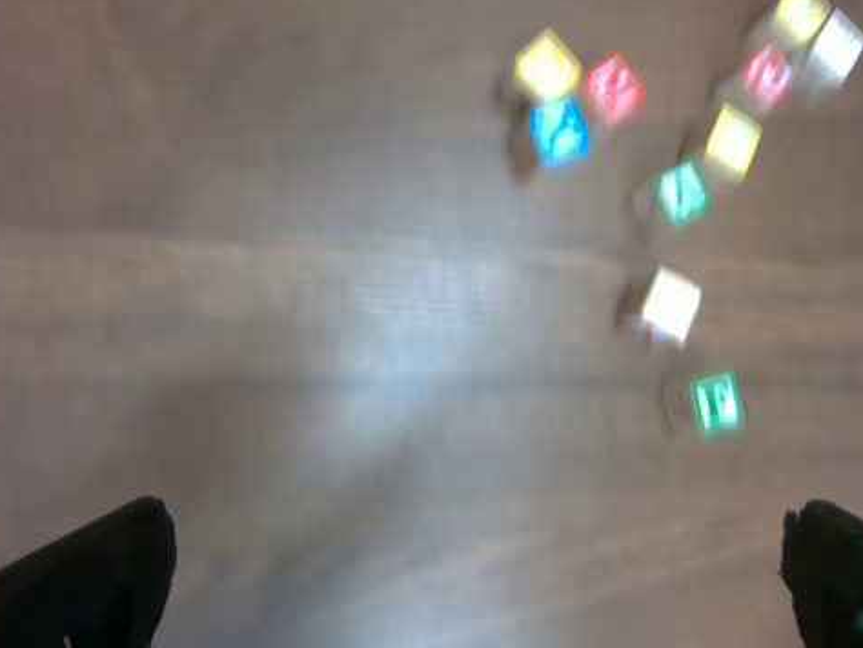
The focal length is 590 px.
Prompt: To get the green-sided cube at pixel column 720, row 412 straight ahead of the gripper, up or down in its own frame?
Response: Down

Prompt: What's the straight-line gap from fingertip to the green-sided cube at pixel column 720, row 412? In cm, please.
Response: 27.8 centimeters

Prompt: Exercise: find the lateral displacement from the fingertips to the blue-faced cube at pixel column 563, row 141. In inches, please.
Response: 1.9 inches to the right

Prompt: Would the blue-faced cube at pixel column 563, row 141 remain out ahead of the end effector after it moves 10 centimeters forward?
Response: Yes

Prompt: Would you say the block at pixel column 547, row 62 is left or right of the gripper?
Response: Right

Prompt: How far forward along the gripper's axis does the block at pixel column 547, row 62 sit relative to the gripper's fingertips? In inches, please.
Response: 11.3 inches

